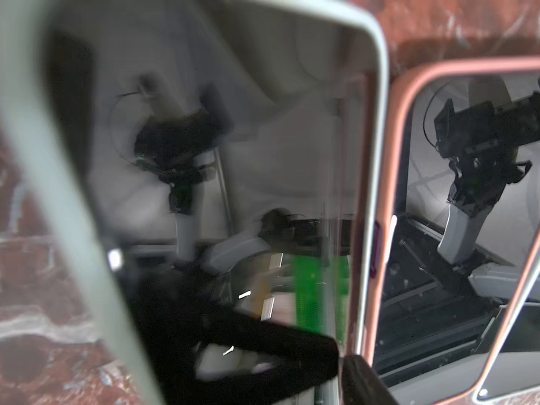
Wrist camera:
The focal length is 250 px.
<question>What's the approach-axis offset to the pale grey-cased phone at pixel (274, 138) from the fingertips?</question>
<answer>14mm</answer>
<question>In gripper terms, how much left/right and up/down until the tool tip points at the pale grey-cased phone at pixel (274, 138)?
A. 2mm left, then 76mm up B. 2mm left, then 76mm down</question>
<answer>A</answer>
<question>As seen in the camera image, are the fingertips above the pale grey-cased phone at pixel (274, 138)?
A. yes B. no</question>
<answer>B</answer>
